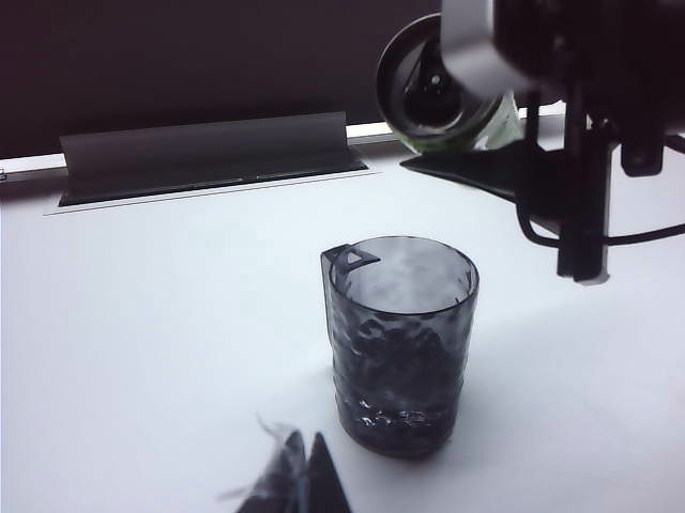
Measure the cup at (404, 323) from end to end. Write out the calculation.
Real size: about 12.1 cm
Endpoints: (396, 237), (418, 456)
Apparent size = sqrt((418 - 396)^2 + (456 - 237)^2) = 220 px
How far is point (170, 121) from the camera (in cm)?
64.1
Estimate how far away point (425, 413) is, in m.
0.252
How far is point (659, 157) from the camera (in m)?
0.181
